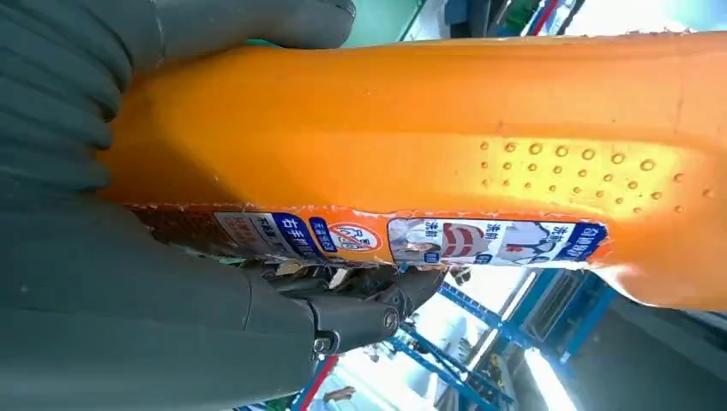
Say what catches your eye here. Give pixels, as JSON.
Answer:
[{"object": "bottle", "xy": [446, 137]}]

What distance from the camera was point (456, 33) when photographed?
0.99 metres

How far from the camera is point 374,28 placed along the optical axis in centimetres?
61.5

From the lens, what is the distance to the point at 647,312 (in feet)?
12.21
